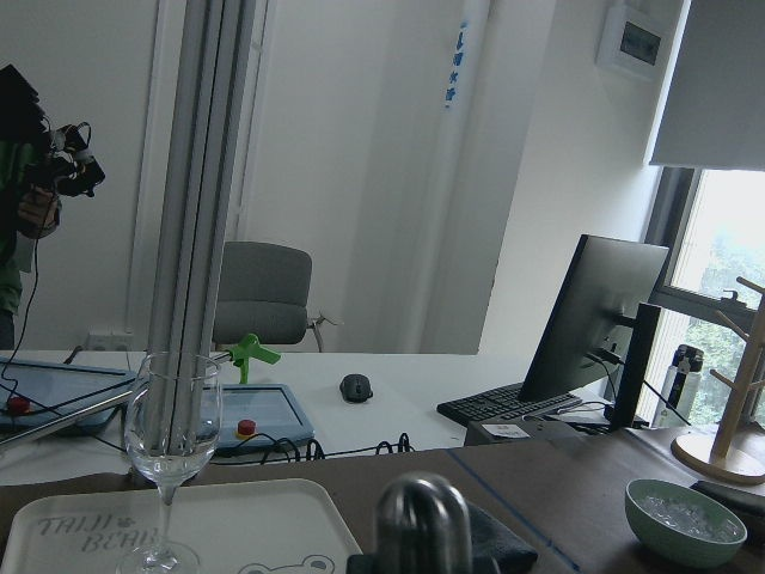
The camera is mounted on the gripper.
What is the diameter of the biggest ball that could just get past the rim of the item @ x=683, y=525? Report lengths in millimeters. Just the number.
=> 128
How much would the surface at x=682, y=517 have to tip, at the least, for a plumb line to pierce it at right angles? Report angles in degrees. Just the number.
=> 6
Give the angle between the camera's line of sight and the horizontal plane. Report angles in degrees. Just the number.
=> 12
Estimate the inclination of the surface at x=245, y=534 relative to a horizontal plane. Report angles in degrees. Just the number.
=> 1
